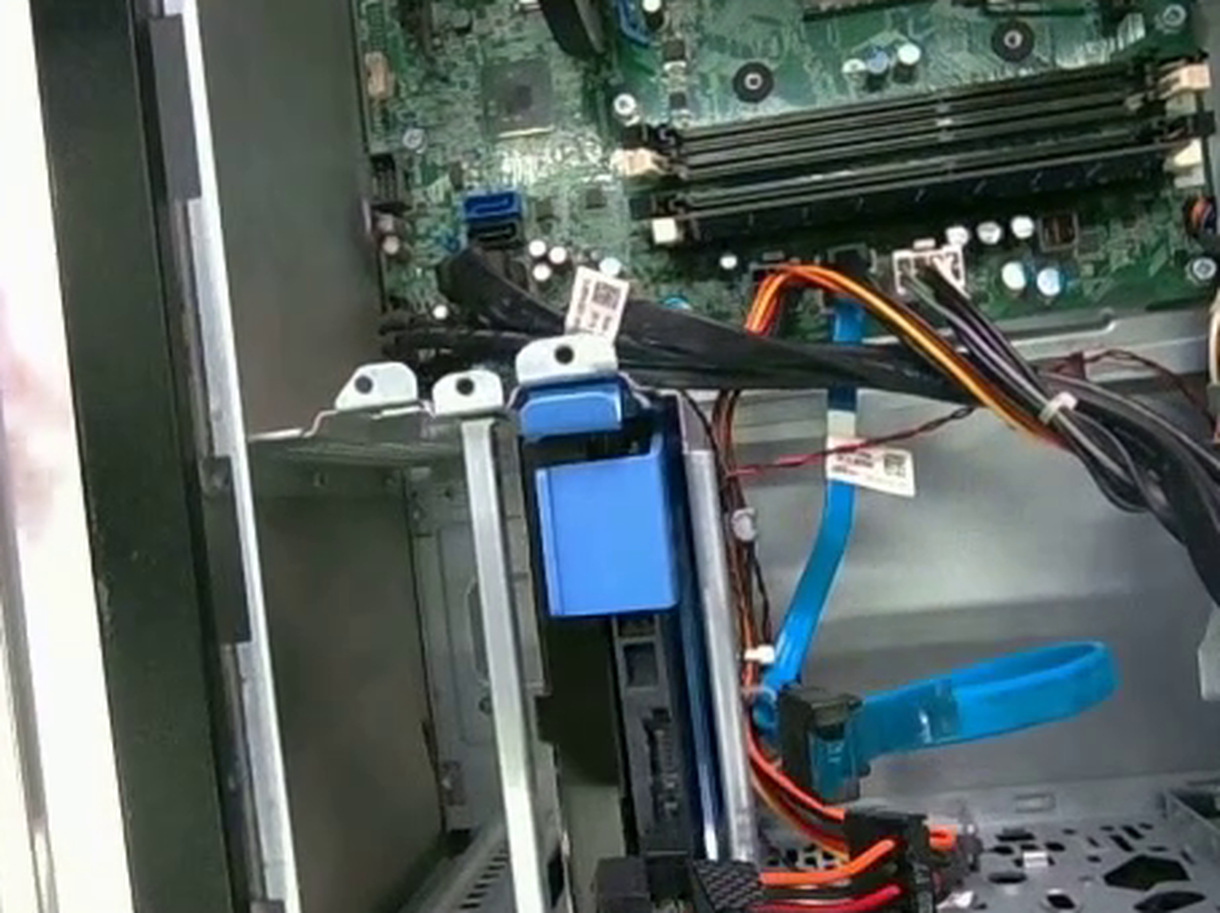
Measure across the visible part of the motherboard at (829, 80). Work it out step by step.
Actual size ≈ 24.3 cm
Opposite edges: (364, 80), (1207, 80)
Size in pixels = 1207 - 364 = 843 px
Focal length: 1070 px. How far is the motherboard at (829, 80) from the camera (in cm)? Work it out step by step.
Depth = focal length · actual size / size in pixels = 1070 · 24.3 / 843 = 30.8 cm
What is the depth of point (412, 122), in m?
0.333
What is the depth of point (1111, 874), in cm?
27.7
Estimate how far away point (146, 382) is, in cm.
17.8
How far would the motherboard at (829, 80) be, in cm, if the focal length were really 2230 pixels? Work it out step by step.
Depth = focal length · actual size / size in pixels = 2230 · 24.3 / 843 = 64.3 cm
